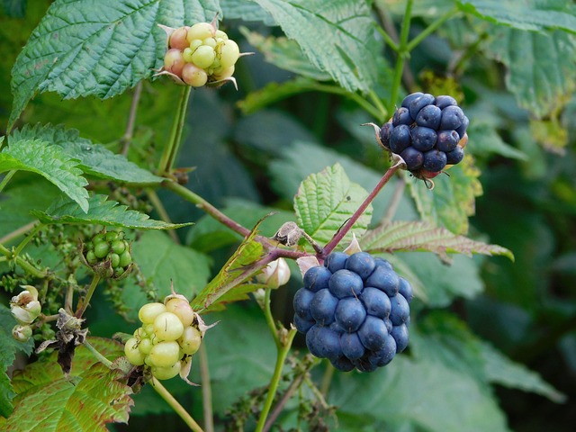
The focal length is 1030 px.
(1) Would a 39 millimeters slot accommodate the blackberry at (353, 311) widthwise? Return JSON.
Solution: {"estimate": true}
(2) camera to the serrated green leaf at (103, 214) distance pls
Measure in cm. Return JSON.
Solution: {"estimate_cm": 15.9}
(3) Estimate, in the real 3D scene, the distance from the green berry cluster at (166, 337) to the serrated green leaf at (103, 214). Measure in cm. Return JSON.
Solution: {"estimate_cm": 2.3}
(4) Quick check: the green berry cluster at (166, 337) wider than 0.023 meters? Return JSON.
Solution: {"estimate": false}
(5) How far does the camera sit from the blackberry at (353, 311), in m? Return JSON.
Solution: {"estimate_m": 0.149}
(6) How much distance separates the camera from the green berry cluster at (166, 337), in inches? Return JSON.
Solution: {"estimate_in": 5.9}
